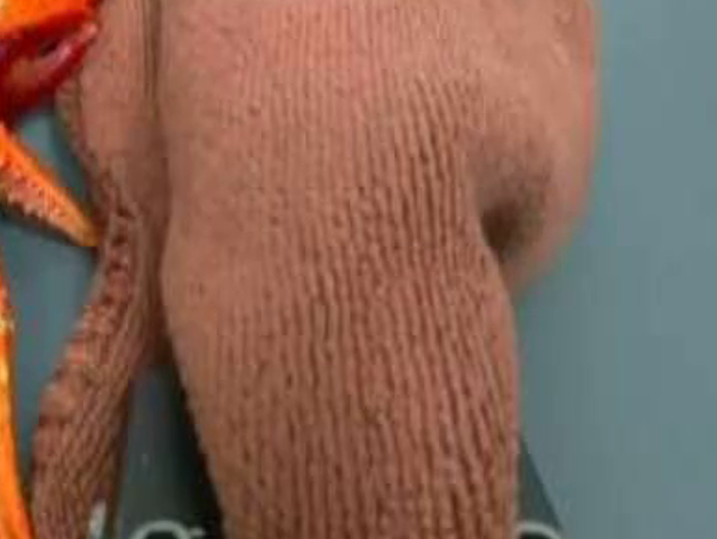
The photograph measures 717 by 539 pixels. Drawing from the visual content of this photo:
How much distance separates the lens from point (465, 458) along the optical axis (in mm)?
89

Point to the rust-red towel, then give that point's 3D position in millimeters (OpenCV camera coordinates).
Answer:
(358, 212), at (0, -4, 97)

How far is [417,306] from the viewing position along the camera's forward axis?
94mm

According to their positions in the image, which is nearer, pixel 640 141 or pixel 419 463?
pixel 419 463

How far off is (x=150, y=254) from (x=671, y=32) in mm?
165

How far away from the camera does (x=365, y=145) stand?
0.101 m

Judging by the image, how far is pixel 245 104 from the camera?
0.346 feet

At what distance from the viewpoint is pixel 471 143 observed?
10.7 centimetres

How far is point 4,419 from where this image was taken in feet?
0.347

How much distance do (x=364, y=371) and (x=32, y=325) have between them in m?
0.057

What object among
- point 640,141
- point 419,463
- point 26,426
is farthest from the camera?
point 640,141

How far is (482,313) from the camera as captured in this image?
0.097 meters

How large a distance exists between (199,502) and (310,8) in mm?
50

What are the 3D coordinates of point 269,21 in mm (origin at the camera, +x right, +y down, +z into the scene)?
(-12, -23, 114)

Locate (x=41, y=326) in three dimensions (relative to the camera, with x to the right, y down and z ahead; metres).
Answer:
(-0.045, 0.006, 0.123)

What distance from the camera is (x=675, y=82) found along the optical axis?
22.9cm
